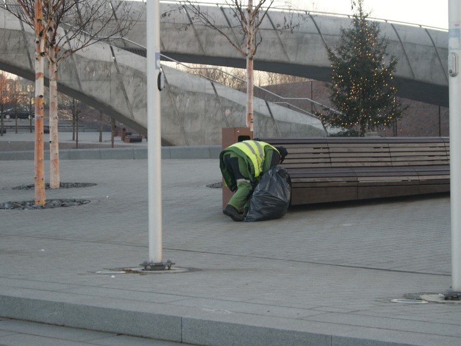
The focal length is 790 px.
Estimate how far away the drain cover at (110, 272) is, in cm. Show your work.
Edge pixels: (95, 272), (125, 272)
Real span ~ 28.0 cm
Span in the image = 125 - 95 = 30 px
Depth = focal length * real span / span in the image = 790 * 28.0 / 30 = 737.3 cm
